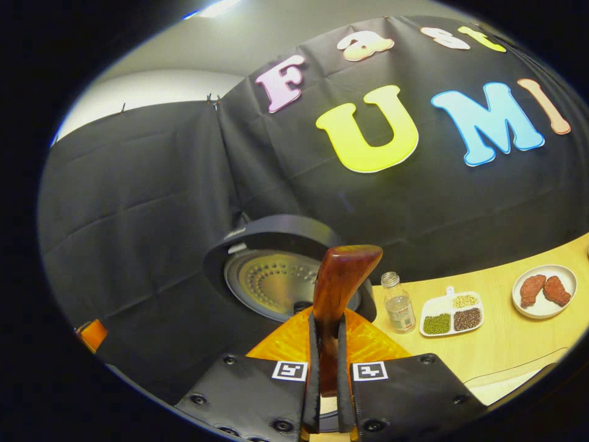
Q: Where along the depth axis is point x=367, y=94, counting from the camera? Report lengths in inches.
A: 21.1
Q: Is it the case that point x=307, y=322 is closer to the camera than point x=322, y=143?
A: Yes
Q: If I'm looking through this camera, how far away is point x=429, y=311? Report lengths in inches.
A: 14.6
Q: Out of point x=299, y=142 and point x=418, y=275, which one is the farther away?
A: point x=299, y=142
